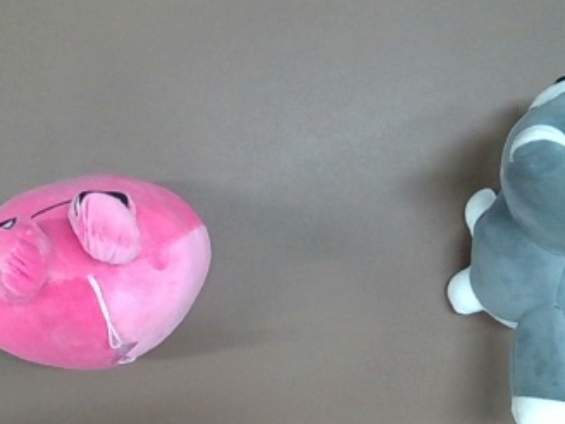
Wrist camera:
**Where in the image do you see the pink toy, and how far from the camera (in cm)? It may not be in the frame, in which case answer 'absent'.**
(85, 273), 43.3 centimeters

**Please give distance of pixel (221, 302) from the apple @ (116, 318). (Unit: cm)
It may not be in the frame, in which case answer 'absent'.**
absent

